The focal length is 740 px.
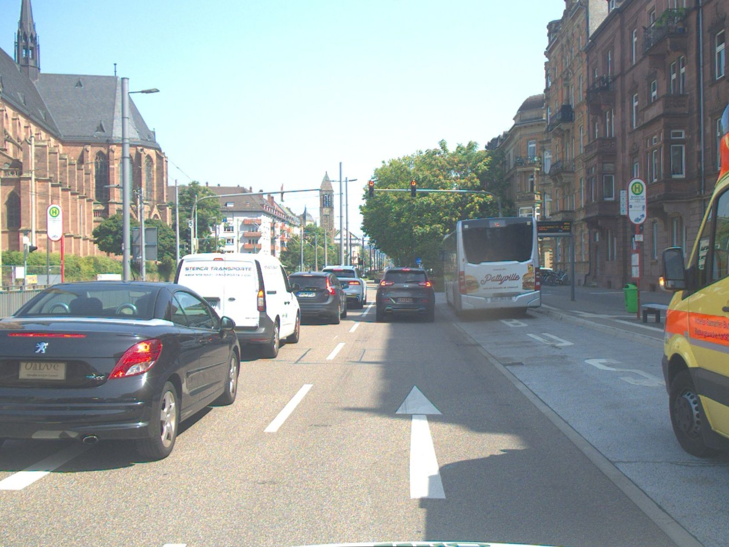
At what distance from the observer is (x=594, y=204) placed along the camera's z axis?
146ft

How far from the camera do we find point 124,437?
565 cm

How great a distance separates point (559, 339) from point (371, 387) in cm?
697

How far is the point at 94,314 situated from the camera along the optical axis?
6199 mm

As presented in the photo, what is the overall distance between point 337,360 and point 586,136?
42.3m

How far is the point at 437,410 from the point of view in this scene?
830 cm

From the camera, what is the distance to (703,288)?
224 inches

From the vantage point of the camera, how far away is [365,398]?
904 centimetres

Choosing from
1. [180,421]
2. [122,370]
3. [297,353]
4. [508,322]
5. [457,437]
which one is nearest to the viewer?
[122,370]

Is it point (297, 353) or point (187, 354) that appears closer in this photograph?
point (187, 354)

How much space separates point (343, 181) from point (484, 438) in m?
55.1

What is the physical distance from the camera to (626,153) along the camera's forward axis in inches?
1660

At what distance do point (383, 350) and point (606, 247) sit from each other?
35.1 m

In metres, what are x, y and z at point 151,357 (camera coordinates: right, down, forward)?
(-1.67, 0.63, 5.85)

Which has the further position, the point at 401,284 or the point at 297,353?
the point at 401,284

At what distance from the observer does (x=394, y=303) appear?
22263mm

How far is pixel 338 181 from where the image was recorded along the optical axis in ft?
201

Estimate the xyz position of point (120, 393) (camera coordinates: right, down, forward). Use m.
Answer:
(-1.86, 0.87, 5.70)

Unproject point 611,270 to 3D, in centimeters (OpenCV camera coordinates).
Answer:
(1526, -21, 4487)

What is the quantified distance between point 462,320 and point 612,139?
82.1 feet

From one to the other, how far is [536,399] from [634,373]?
2.29 meters

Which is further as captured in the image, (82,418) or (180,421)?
(180,421)

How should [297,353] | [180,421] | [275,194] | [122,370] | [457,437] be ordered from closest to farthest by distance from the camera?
1. [122,370]
2. [180,421]
3. [457,437]
4. [297,353]
5. [275,194]
